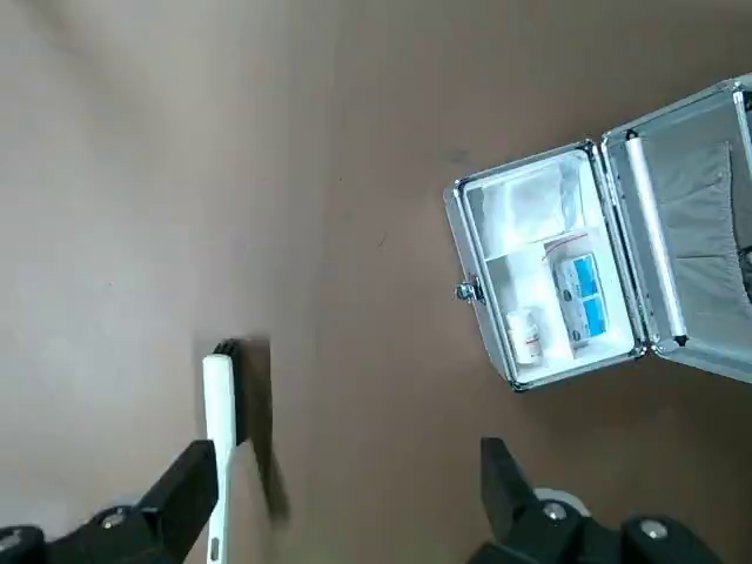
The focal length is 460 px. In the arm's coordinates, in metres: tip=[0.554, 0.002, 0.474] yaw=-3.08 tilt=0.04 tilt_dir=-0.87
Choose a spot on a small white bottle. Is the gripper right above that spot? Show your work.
Small white bottle: at (524, 336)
Spot straight below the gripper: (380, 294)
Gap right in the picture ~ 0.164 m
Gap up in the picture ~ -0.036 m
Picture right, in the arm's axes = (cos(yaw), sin(yaw)) = (cos(-3.08), sin(-3.08)) = (-0.998, -0.062)
Picture up, in the arm's axes = (-sin(yaw), cos(yaw)) = (0.062, -0.998)
Move = gap right * picture right + gap up * picture up = 0.164 * (-0.998, -0.062) + (-0.036) * (0.062, -0.998) = (-0.166, 0.026) m
New position = tip + move = (0.554, 0.002) + (-0.166, 0.026) = (0.388, 0.028) m
Distance to move = sqrt((-0.166)**2 + 0.026**2) = 0.168 m
Lined up (within 0.02 m)? 0.168 >= 0.02, so no
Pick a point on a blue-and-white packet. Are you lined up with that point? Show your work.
Blue-and-white packet: at (581, 296)
Spot straight below the gripper: (380, 294)
Gap right in the picture ~ 0.232 m
Gap up in the picture ~ 0.008 m
Picture right, in the arm's axes = (cos(yaw), sin(yaw)) = (cos(-3.08), sin(-3.08)) = (-0.998, -0.062)
Picture up, in the arm's axes = (-sin(yaw), cos(yaw)) = (0.062, -0.998)
Move = gap right * picture right + gap up * picture up = 0.232 * (-0.998, -0.062) + 0.008 * (0.062, -0.998) = (-0.231, -0.022) m
New position = tip + move = (0.554, 0.002) + (-0.231, -0.022) = (0.323, -0.020) m
Distance to move = sqrt((-0.231)**2 + (-0.022)**2) = 0.232 m
Lined up (within 0.02 m)? 0.232 >= 0.02, so no
